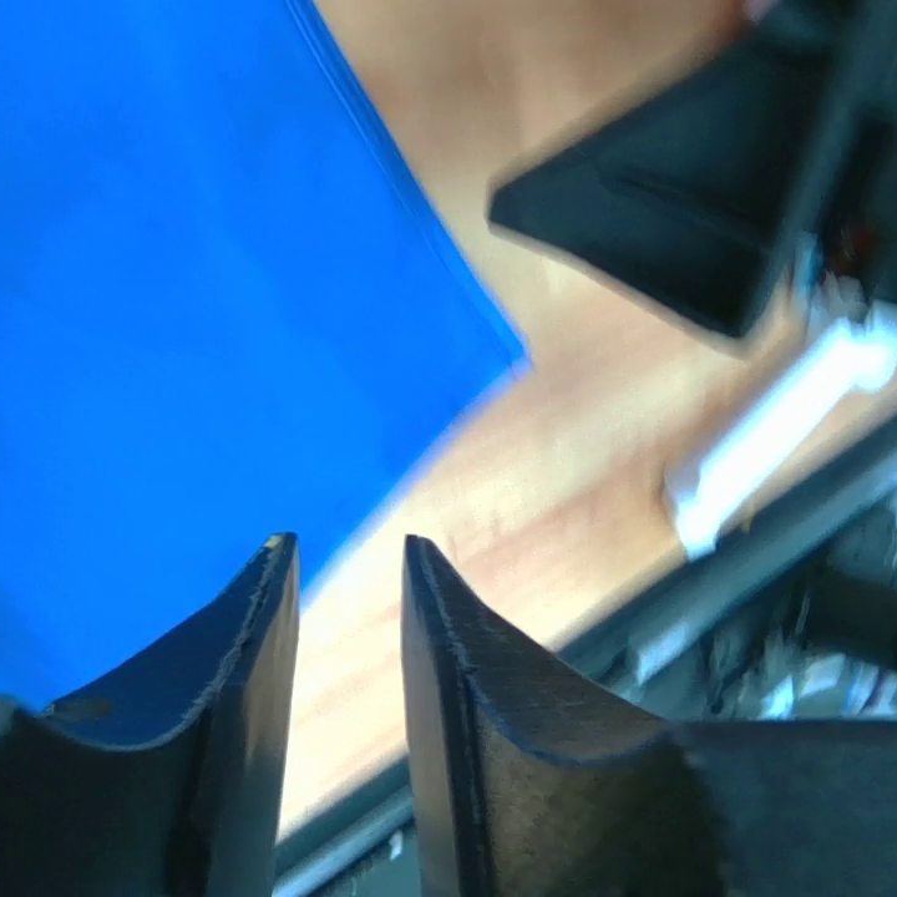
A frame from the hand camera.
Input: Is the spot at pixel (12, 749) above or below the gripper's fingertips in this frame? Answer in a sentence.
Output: In the frame, the spot at pixel (12, 749) is below the gripper's fingertips.
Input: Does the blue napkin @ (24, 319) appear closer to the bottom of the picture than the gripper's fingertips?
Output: No.
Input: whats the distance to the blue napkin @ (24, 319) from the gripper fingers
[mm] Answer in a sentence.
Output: The distance from the fingertips to the blue napkin @ (24, 319) is 152 mm.
